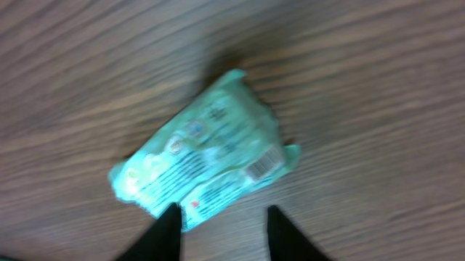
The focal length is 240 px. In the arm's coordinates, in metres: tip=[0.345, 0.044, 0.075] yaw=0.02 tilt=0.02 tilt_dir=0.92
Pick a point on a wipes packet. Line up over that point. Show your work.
Wipes packet: at (215, 155)
Spot straight below the gripper: (229, 155)
Error right in the image ≈ -0.008 m
Error up in the image ≈ -0.001 m
Image right, in the arm's axes = (cos(yaw), sin(yaw)) = (cos(0.02), sin(0.02)) = (1.000, 0.020)
Image up, in the arm's axes = (-sin(yaw), cos(yaw)) = (-0.020, 1.000)
Move = error right × image right + error up × image up = -0.008 × (1.000, 0.020) + (-0.001) × (-0.020, 1.000) = (-0.008, -0.001) m
New position = tip + move = (0.345, 0.044) + (-0.008, -0.001) = (0.337, 0.043) m
Length of the move = √((-0.008)² + (-0.001)²) = 0.008 m
Lined up before moving (within 0.02 m)? 0.008 < 0.02, so yes
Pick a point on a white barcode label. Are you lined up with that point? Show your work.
White barcode label: at (270, 162)
Spot straight below the gripper: (229, 155)
Error right in the image ≈ 0.026 m
Error up in the image ≈ -0.007 m
Image right, in the arm's axes = (cos(yaw), sin(yaw)) = (cos(0.02), sin(0.02)) = (1.000, 0.020)
Image up, in the arm's axes = (-sin(yaw), cos(yaw)) = (-0.020, 1.000)
Move = error right × image right + error up × image up = 0.026 × (1.000, 0.020) + (-0.007) × (-0.020, 1.000) = (0.026, -0.006) m
New position = tip + move = (0.345, 0.044) + (0.026, -0.006) = (0.371, 0.038) m
Length of the move = √(0.026² + (-0.006)²) = 0.027 m
Lined up (within 0.02 m)? 0.027 ≥ 0.02, so no
